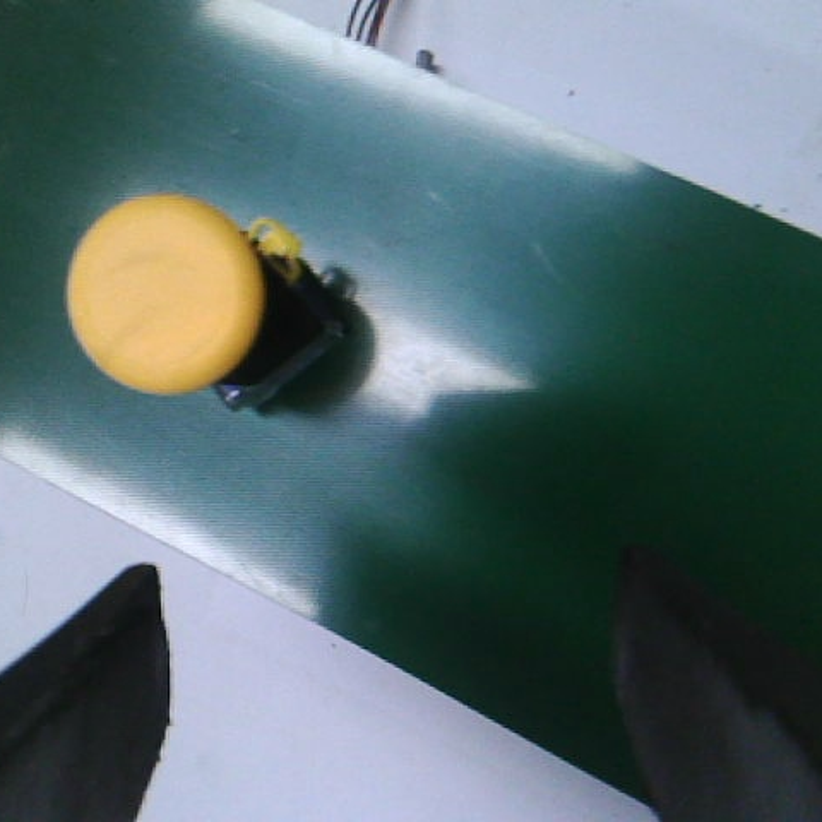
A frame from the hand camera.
(1) What depth would a depth sensor at the camera report for the yellow button located at (166, 295)? (in centimeters) Leave out the unit.
Solution: 15.0
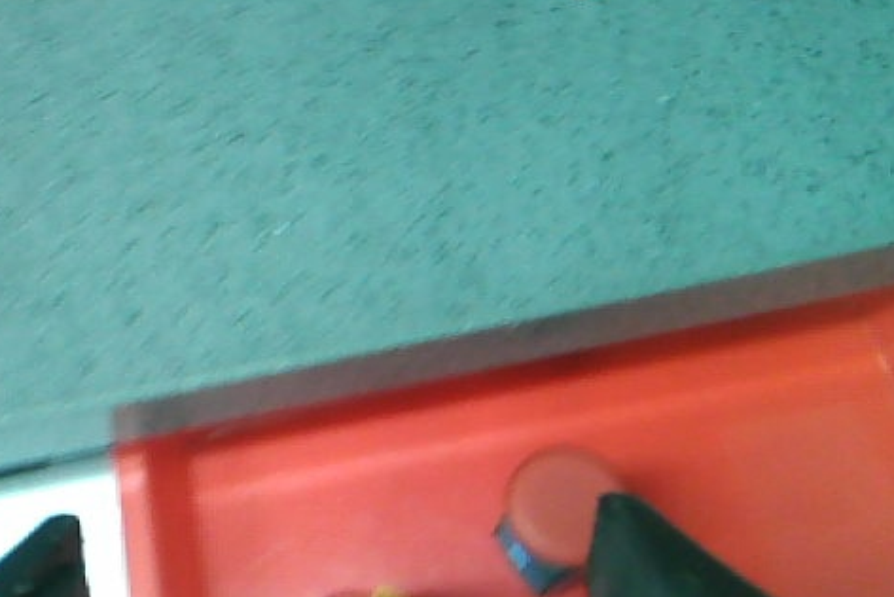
(2) What depth would a depth sensor at the camera report for the red plastic tray located at (781, 436)? (in centimeters) Leave out the unit.
Solution: 36.2
